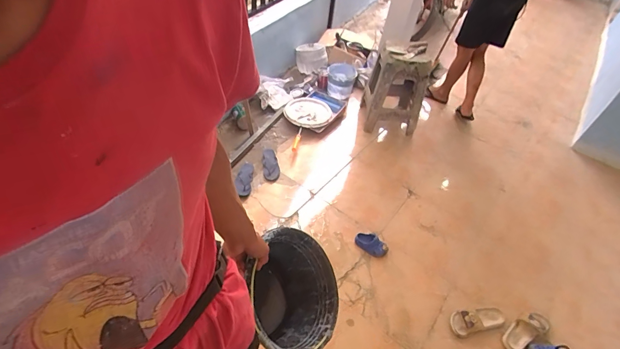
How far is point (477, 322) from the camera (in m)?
1.44
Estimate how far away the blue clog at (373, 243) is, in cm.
168.3
